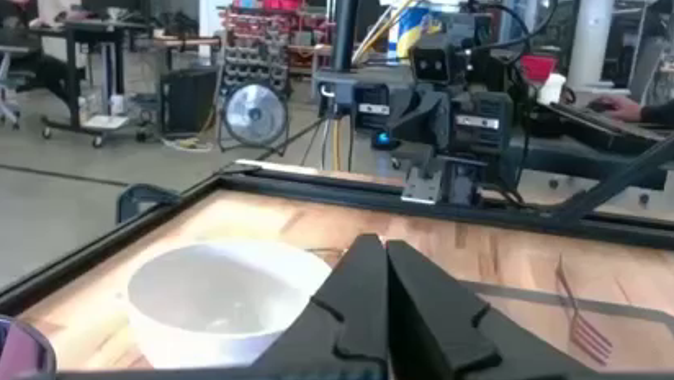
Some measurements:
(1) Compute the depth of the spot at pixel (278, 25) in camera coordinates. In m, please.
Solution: ~3.340m
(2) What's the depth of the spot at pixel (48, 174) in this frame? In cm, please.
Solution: ~262.0cm
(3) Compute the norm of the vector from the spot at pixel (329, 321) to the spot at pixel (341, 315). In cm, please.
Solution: ~0.3cm
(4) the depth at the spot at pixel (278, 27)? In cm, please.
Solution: ~333.8cm
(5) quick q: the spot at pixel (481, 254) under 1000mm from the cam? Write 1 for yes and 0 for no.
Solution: 1
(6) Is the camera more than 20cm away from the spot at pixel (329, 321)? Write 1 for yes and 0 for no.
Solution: 0
